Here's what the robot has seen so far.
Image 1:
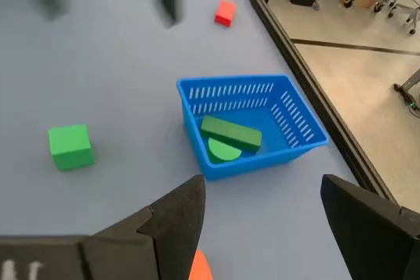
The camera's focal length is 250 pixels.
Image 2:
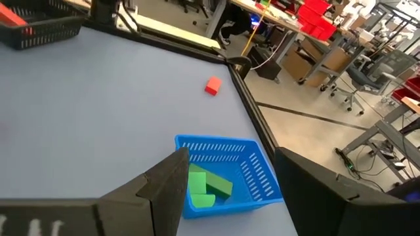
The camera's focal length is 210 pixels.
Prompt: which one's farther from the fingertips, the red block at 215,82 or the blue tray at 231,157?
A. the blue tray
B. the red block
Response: B. the red block

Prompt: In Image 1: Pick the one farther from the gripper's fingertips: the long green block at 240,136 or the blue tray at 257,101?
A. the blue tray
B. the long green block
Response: A. the blue tray

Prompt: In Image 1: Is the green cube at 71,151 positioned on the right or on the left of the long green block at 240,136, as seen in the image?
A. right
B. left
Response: B. left

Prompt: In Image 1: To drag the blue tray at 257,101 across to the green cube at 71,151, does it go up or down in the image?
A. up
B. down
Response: B. down

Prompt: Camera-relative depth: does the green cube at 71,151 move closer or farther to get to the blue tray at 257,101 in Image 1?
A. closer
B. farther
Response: B. farther

